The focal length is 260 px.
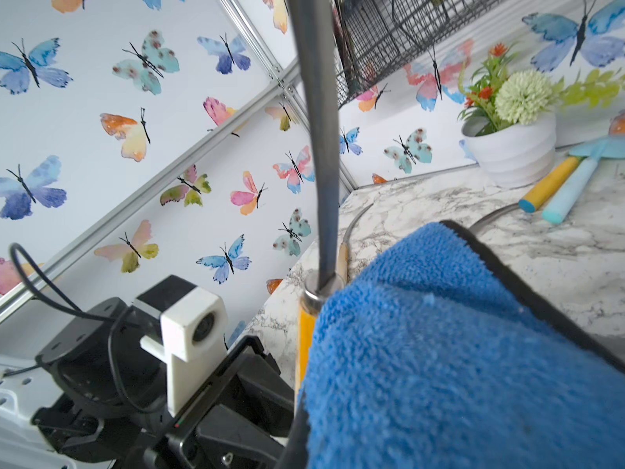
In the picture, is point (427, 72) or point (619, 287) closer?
point (619, 287)

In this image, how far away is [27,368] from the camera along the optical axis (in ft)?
0.891

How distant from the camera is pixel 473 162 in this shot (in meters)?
0.586

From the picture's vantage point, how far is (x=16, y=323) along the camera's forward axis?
21.04 inches

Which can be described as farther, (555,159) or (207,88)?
(207,88)

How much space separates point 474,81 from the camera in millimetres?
413

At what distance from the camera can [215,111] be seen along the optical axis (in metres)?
0.724

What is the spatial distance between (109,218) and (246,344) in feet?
1.707

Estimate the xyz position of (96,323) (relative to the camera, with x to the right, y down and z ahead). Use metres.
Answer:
(-0.160, 0.061, 0.204)

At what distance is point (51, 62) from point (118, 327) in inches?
26.72

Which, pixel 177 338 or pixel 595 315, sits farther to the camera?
pixel 595 315

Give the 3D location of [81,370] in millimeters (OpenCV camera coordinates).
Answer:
(-158, 87, 190)

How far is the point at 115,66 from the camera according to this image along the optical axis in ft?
2.037

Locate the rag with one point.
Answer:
[478, 364]

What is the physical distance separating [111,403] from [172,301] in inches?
4.17

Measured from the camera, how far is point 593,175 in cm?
35.3

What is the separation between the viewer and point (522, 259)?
339mm

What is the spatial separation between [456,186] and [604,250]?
11.27 inches
